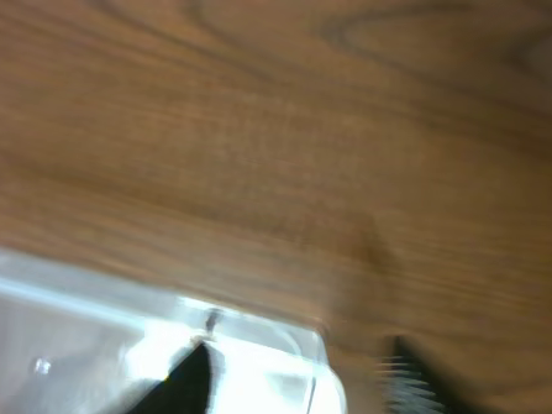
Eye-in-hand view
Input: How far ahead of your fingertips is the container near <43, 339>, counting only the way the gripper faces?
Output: About 0.170 m, forward only.
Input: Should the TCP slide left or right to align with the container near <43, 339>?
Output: Left for the container near <43, 339>.
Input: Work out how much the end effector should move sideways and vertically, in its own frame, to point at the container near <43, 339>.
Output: The gripper should go 0.200 m left and 0.141 m down.
